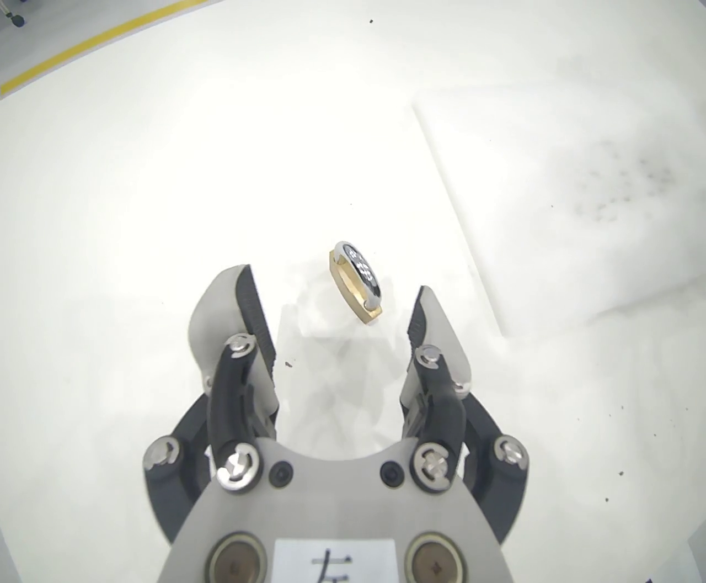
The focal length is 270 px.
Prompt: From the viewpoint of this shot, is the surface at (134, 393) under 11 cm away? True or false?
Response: False.

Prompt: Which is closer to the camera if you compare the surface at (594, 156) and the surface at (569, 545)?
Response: The surface at (569, 545).

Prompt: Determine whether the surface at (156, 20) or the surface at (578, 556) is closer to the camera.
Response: The surface at (578, 556).

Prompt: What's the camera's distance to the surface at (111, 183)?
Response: Approximately 18.5 cm.

